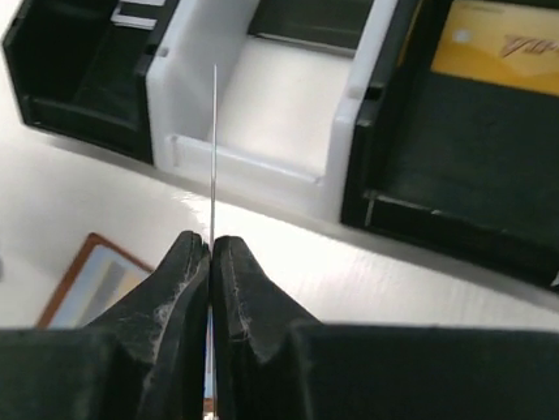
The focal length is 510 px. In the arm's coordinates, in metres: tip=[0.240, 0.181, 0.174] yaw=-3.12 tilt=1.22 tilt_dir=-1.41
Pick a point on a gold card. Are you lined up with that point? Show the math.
Gold card: pixel (516, 47)
Where the gripper would land if lowered vertically: (310, 301)
Gap right in the image ≈ 0.129 m
Gap up in the image ≈ 0.142 m
Image right, in the arm's axes = (cos(yaw), sin(yaw)) = (cos(-3.12), sin(-3.12)) = (-1.000, -0.022)
Image up, in the arm's axes = (-sin(yaw), cos(yaw)) = (0.022, -1.000)
Move = gap right · image right + gap up · image up = 0.129 · (-1.000, -0.022) + 0.142 · (0.022, -1.000) = (-0.126, -0.145) m
Target = tip + move = (0.240, 0.181) + (-0.126, -0.145) = (0.114, 0.036) m
Distance to move = √((-0.126)² + (-0.145)²) = 0.192 m
Lined up (within 0.02 m)? 0.192 ≥ 0.02, so no
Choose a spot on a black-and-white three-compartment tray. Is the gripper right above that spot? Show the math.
Black-and-white three-compartment tray: pixel (185, 30)
Where the gripper would land if lowered vertically: (310, 301)
Gap right in the image ≈ -0.052 m
Gap up in the image ≈ 0.146 m
Image right, in the arm's axes = (cos(yaw), sin(yaw)) = (cos(-3.12), sin(-3.12)) = (-1.000, -0.022)
Image up, in the arm's axes = (-sin(yaw), cos(yaw)) = (0.022, -1.000)
Move = gap right · image right + gap up · image up = -0.052 · (-1.000, -0.022) + 0.146 · (0.022, -1.000) = (0.055, -0.145) m
Target = tip + move = (0.240, 0.181) + (0.055, -0.145) = (0.295, 0.036) m
Distance to move = √(0.055² + (-0.145)²) = 0.155 m
Lined up (within 0.02 m)? 0.155 ≥ 0.02, so no
